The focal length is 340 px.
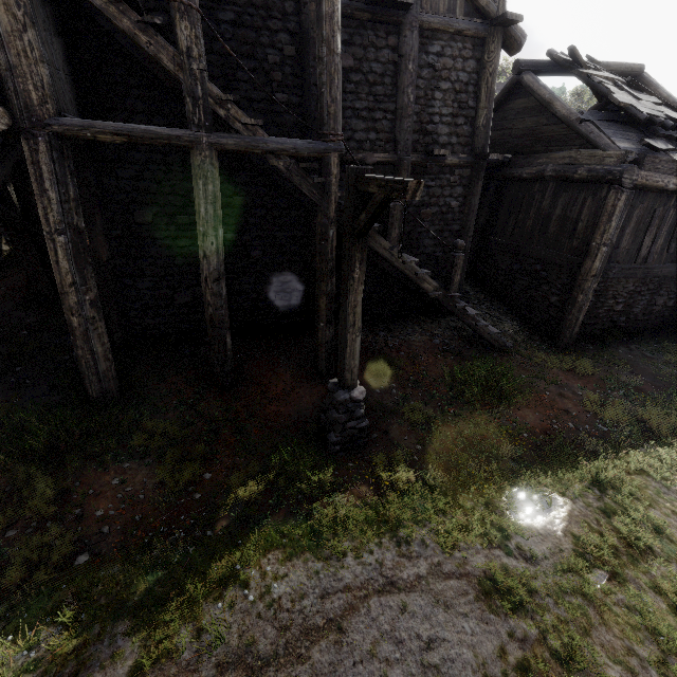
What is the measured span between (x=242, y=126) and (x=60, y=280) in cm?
416

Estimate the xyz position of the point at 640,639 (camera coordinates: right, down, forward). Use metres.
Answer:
(3.53, 3.52, 3.96)

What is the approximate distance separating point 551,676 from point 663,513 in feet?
12.1

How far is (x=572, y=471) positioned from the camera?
627 centimetres

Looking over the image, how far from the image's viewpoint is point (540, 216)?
1121 cm

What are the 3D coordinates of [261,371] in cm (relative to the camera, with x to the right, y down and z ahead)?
(-193, 84, 851)

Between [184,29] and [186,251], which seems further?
[186,251]

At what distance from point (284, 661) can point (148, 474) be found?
3511mm

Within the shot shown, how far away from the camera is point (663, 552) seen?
16.1ft

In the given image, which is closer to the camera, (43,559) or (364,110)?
(43,559)

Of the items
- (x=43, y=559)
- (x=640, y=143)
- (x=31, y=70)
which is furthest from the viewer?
(x=640, y=143)

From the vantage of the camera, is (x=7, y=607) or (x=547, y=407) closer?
(x=7, y=607)

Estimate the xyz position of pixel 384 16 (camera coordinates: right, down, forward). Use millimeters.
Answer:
(1036, -7252, 7621)

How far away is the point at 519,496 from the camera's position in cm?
566

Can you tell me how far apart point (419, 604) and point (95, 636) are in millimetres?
3591

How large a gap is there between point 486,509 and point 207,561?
417 centimetres

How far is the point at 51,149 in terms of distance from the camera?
5191mm

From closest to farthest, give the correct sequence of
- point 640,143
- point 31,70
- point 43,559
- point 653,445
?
point 43,559
point 31,70
point 653,445
point 640,143

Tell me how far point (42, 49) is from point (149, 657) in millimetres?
8323

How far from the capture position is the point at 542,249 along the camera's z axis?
36.8 ft

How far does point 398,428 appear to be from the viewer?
23.3 ft

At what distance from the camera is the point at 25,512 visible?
4648mm

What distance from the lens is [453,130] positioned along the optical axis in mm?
9234
